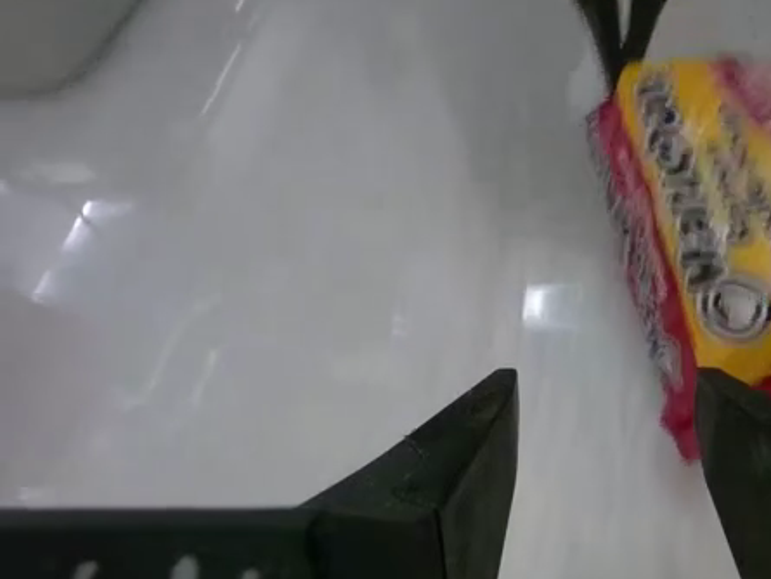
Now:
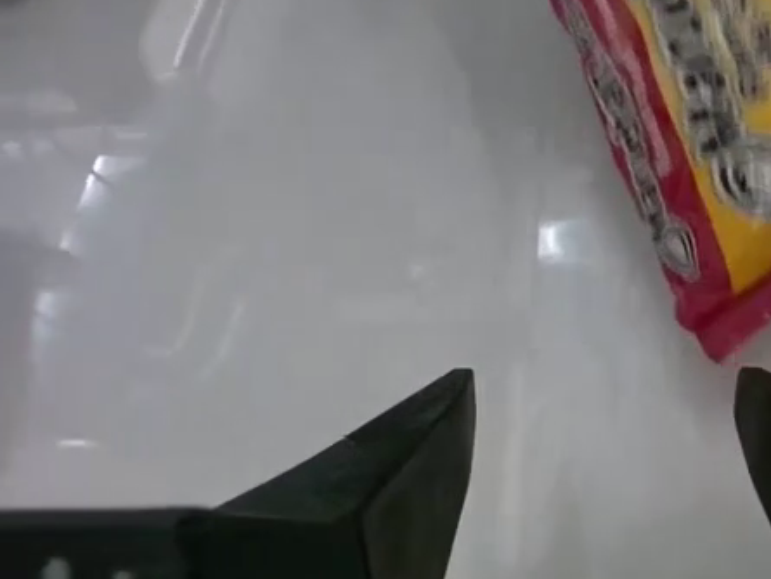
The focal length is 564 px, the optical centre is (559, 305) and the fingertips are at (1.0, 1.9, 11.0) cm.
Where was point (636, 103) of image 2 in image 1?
[643, 237]
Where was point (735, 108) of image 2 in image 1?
[722, 249]
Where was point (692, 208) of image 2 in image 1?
[679, 330]
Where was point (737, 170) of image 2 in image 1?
[717, 301]
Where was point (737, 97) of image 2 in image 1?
[725, 241]
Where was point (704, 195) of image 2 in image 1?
[689, 318]
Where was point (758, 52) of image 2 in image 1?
[748, 204]
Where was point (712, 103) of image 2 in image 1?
[704, 244]
